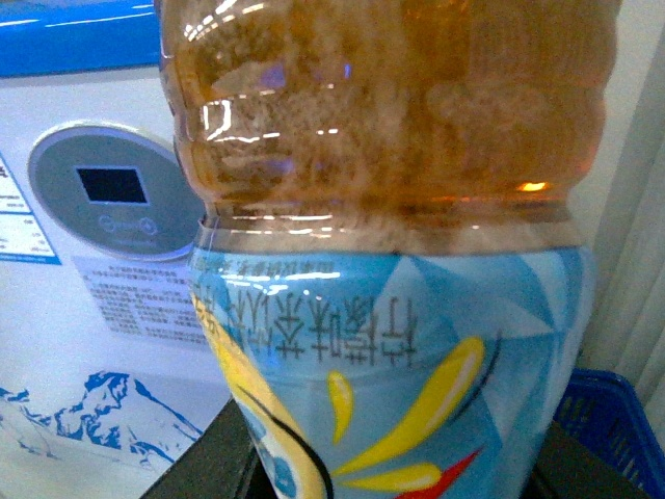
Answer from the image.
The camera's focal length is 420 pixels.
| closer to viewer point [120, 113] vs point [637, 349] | Point [120, 113] |
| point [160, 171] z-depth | 21.7 cm |
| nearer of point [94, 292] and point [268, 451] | Point [268, 451] |
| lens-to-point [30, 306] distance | 32.0 cm |
